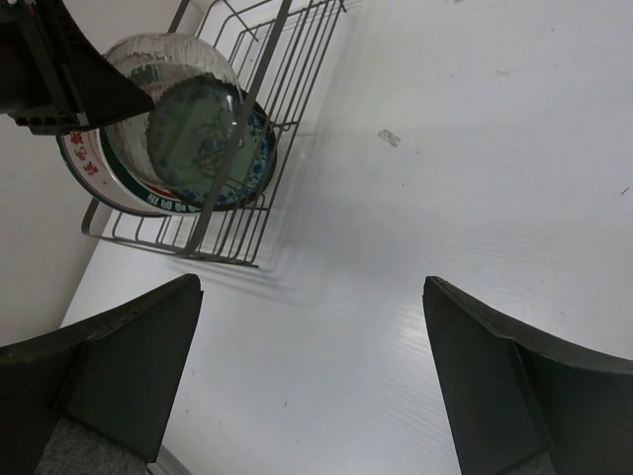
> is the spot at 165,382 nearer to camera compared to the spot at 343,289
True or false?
true
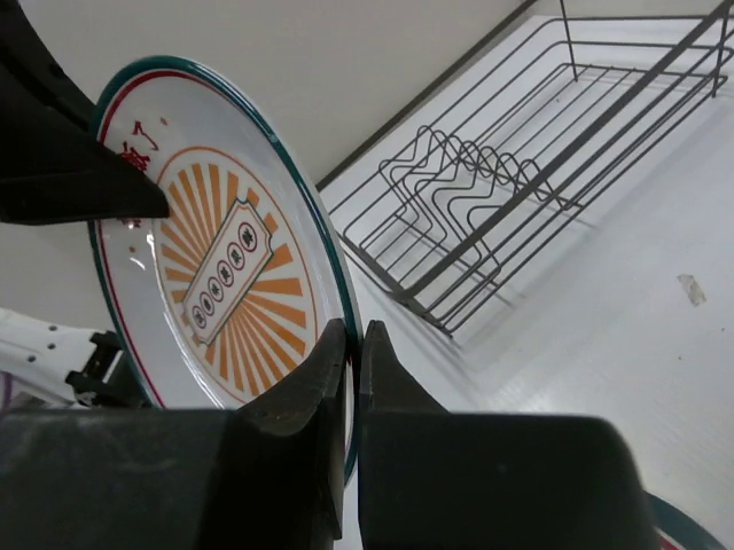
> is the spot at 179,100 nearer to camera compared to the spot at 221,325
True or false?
true
